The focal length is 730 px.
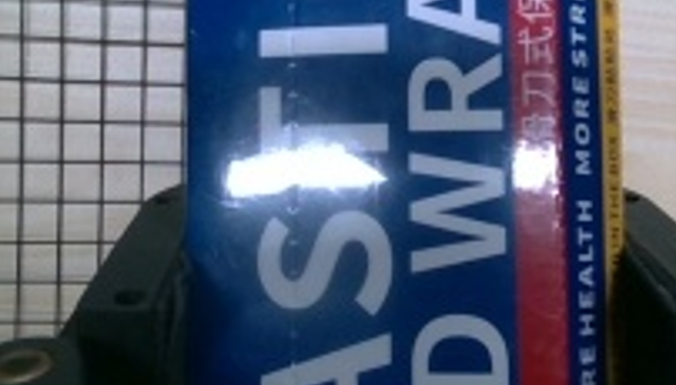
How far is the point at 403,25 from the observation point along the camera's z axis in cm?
7.8

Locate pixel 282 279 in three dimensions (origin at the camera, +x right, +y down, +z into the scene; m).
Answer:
(-0.006, 0.009, 0.078)

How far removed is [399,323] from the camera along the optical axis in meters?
0.076

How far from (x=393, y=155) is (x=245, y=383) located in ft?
0.095

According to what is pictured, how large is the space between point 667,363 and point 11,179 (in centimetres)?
20.9

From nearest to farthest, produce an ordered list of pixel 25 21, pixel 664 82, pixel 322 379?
pixel 322 379 < pixel 25 21 < pixel 664 82

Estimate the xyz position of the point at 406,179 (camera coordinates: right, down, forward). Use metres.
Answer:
(0.007, -0.001, 0.077)

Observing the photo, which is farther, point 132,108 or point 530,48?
point 132,108

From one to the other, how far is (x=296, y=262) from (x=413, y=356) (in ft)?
0.051

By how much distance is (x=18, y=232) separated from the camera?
23.0 cm

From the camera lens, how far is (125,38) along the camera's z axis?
0.759 ft

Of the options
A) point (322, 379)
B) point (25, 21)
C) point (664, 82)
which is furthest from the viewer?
point (664, 82)

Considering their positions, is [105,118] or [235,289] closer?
[235,289]

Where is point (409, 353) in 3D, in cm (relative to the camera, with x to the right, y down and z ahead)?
(0.7, 1.7, 7.5)

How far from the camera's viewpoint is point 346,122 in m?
0.078

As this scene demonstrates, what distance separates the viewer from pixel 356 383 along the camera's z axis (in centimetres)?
7.5

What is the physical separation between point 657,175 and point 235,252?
0.217 metres

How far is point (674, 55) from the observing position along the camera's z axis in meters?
0.255

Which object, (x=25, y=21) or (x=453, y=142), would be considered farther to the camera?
(x=25, y=21)

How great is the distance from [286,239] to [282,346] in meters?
0.011

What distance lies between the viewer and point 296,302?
7.7 cm

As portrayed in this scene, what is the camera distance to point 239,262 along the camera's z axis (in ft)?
0.261

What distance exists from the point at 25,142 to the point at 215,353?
0.176 metres
